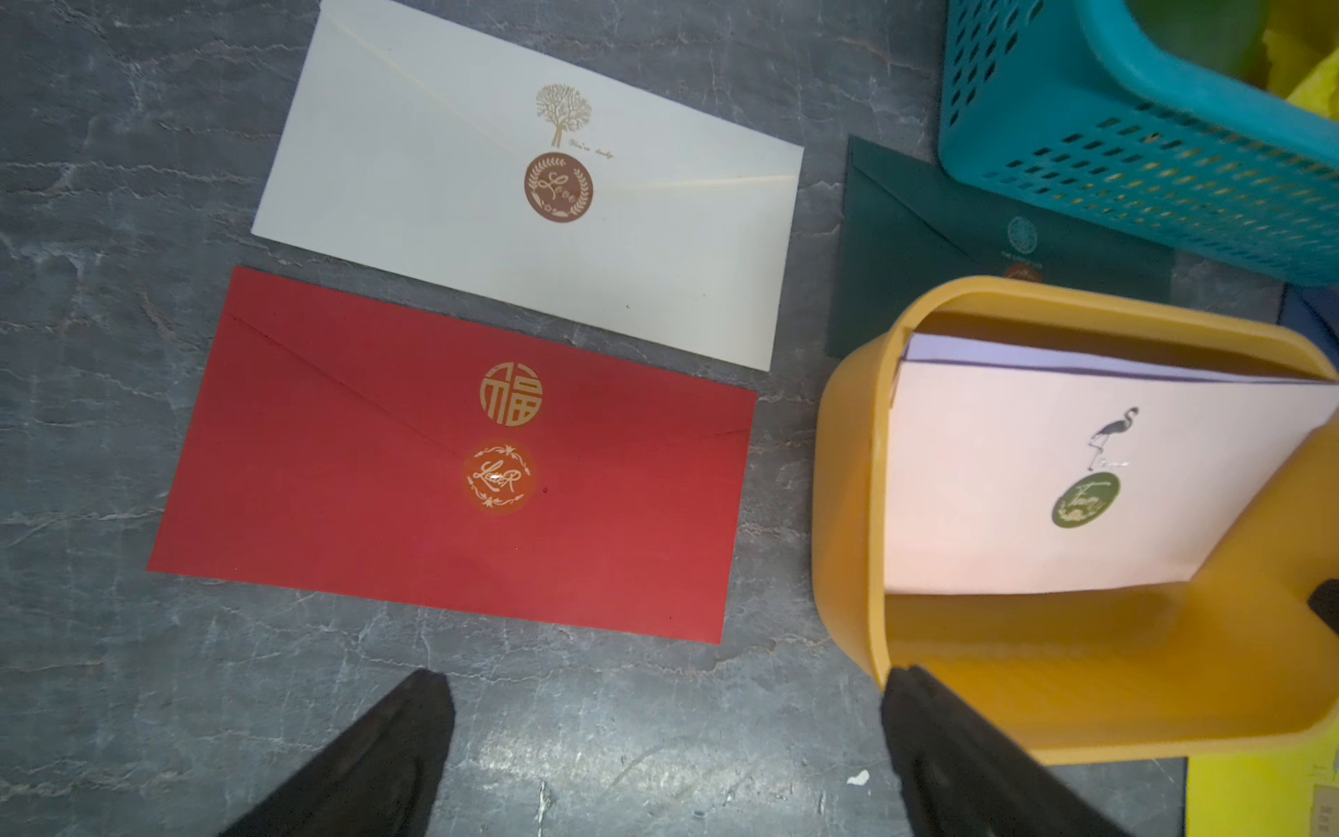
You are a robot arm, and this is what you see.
Width-wise, the round seal at pixel <560, 190> comes in at 3.0 centimetres.
Taking depth into account, the green seal at pixel <1090, 495> and the round seal at pixel <560, 190> are 26.2 centimetres apart.
